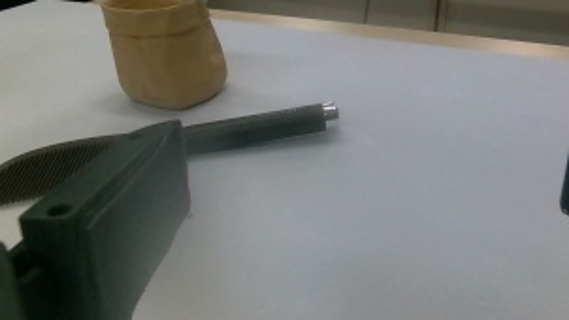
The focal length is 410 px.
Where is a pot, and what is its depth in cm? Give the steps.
Pixel: (164, 48)
Opposite edges: (111, 50), (212, 26)
Size in the image = sqrt((212 - 111)^2 + (50 - 26)^2) = 104 px
Actual size ≈ 7.7 cm
Distance from the camera = focal length * actual size / size in the image = 410 * 7.7 / 104 = 30.4 cm
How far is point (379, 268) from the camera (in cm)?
18.4
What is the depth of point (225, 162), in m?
0.257
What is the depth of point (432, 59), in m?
0.389
